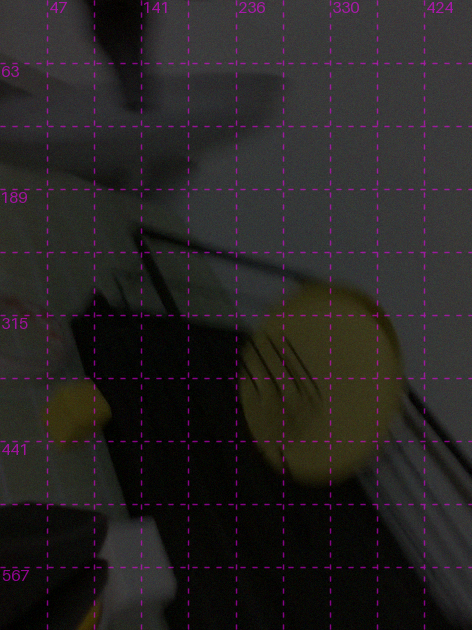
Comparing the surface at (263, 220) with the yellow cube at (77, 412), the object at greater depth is the surface at (263, 220).
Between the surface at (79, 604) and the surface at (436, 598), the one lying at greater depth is the surface at (436, 598).
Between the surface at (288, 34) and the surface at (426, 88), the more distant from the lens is the surface at (288, 34).
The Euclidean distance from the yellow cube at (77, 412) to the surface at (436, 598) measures 390 millimetres.
